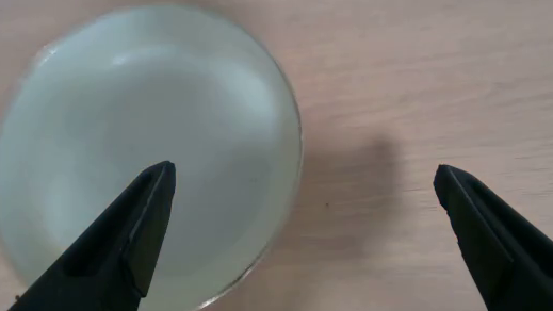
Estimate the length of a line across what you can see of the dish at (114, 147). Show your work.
Real size ≈ 14.6 cm
Opposite edges: (8, 110), (289, 208)
Size in the image = √((289 − 8)² + (208 − 110)²) = 298 px
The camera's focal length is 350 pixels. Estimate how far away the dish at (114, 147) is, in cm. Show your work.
Distance from the camera = focal length × real size ÷ size in the image = 350 × 14.6 ÷ 298 = 17.1 cm
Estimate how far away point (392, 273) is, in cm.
14.6
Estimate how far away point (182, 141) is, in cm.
17.4
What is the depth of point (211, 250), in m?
0.157
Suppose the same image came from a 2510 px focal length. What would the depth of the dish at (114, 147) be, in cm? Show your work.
Distance from the camera = focal length × real size ÷ size in the image = 2510 × 14.6 ÷ 298 = 123.0 cm
